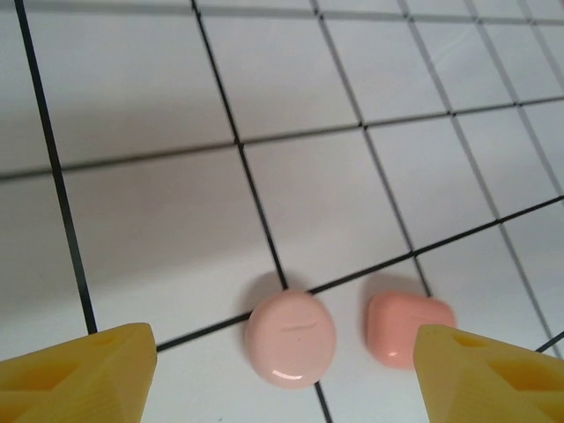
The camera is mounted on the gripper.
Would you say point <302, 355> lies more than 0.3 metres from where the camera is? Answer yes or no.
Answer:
no
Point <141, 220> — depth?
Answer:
I'd say 18.4 centimetres.
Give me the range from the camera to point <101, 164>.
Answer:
About 18.5 centimetres from the camera.
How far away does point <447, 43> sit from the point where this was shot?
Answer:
That's 33.0 centimetres.
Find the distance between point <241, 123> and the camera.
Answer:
Estimated at 22.3 centimetres.
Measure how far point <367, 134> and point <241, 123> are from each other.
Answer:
It's about 9.8 centimetres.
